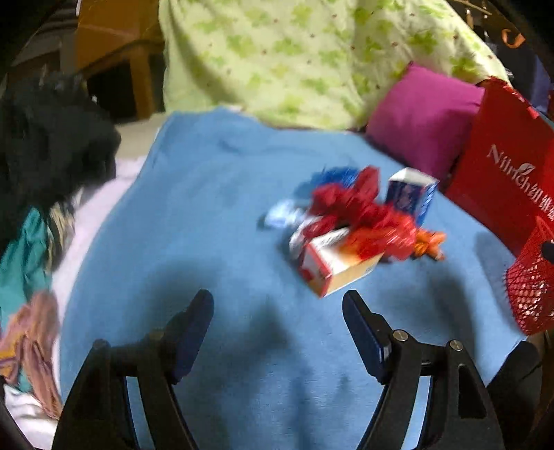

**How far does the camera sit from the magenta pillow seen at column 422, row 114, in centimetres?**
38.2 cm

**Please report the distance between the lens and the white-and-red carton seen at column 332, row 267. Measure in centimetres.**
20.1 cm

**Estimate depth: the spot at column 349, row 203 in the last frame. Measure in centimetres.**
22.9 cm

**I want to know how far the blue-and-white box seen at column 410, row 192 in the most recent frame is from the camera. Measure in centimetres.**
24.3 cm

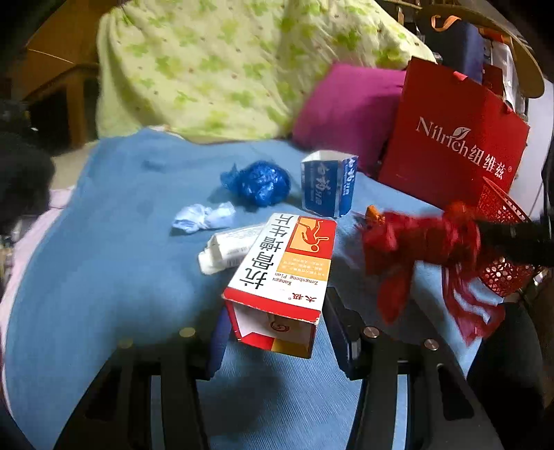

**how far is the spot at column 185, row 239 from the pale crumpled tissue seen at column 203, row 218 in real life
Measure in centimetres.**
3.5 cm

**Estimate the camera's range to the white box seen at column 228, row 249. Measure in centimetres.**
21.2 cm

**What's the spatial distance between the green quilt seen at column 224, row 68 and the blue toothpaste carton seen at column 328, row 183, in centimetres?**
83.7 cm

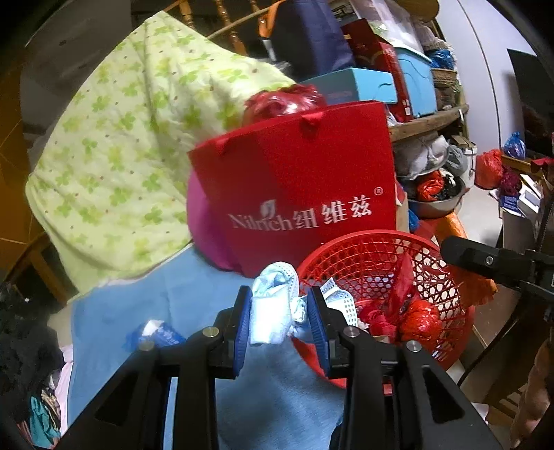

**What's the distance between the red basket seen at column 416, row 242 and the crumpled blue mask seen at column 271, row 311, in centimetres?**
26.8 cm

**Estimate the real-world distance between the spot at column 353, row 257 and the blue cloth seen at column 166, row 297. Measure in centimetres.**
51.9 cm

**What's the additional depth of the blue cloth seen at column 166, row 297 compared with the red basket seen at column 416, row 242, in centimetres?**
27.8 cm

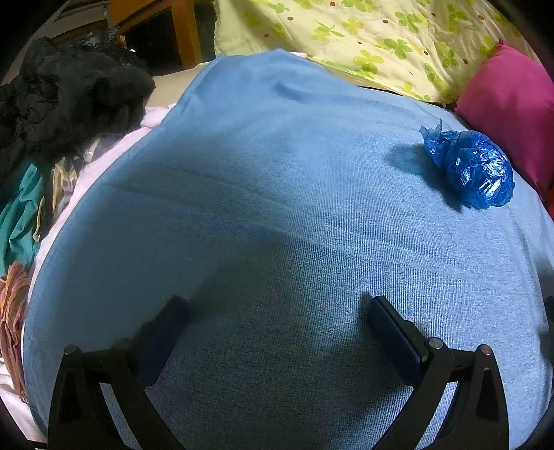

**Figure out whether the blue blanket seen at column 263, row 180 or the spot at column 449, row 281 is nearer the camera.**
The spot at column 449, row 281

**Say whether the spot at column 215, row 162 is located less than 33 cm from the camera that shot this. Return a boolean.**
True

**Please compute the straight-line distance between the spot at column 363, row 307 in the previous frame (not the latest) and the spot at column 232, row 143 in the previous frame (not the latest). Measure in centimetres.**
32.6 cm

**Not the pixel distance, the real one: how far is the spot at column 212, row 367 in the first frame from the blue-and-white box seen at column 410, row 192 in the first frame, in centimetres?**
31.4 cm

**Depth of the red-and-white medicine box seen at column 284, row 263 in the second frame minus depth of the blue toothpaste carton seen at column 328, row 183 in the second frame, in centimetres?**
-15.6 cm

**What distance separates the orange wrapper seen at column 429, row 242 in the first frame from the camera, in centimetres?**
25.1 cm

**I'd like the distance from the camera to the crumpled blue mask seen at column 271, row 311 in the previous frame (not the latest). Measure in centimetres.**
10.5 cm

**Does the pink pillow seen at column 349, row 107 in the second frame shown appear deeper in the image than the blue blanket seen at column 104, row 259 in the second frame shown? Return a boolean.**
True

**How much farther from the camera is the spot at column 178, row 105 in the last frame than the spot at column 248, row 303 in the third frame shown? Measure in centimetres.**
22.5 cm

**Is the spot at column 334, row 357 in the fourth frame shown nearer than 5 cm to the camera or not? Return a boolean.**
False

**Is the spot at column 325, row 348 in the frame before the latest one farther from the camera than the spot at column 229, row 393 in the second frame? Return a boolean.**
False

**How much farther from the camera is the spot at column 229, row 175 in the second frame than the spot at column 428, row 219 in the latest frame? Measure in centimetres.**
16.8 cm

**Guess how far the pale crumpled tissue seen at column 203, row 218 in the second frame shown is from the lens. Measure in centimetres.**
25.9 cm

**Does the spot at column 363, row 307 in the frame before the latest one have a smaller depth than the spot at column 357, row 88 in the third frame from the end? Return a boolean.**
True

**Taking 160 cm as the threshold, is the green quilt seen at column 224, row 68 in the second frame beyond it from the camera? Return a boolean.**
False

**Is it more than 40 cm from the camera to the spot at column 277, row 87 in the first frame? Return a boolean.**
True

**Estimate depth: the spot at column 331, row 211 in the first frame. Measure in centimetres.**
24.8 cm

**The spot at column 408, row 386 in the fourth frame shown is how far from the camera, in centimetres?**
7.1 cm

